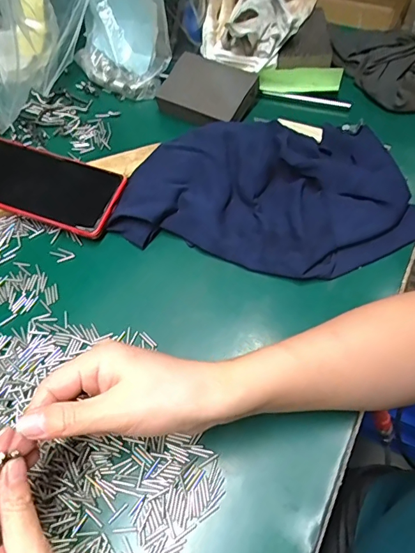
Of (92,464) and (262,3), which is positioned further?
(262,3)

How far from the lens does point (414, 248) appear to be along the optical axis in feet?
1.355

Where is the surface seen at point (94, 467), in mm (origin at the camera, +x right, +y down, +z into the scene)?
(-84, 142, 320)

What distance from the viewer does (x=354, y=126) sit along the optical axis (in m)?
0.485

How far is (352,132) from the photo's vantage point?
1.593ft

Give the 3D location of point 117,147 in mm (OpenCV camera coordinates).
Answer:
(-117, -165, 571)

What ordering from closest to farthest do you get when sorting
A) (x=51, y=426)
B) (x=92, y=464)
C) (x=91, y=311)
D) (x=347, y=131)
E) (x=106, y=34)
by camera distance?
(x=51, y=426) < (x=92, y=464) < (x=91, y=311) < (x=347, y=131) < (x=106, y=34)

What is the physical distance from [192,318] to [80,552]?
19.3 cm

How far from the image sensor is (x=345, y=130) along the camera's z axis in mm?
493

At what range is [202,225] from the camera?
1.384ft

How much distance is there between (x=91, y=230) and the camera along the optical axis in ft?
1.370

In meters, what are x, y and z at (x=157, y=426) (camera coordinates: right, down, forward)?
(-0.030, 0.089, 0.256)

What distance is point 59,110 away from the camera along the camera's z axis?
534 mm

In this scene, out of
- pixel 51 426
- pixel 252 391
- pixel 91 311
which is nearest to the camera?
pixel 51 426

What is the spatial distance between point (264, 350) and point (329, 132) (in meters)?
0.301

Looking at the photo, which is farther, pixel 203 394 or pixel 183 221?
pixel 183 221

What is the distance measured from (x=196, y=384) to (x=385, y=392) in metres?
0.136

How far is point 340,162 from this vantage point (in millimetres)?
446

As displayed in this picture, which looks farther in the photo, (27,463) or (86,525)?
(86,525)

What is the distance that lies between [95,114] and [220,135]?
0.174m

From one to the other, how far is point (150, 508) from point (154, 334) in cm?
13.4

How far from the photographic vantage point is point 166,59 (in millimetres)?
531

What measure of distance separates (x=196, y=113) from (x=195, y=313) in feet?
0.796
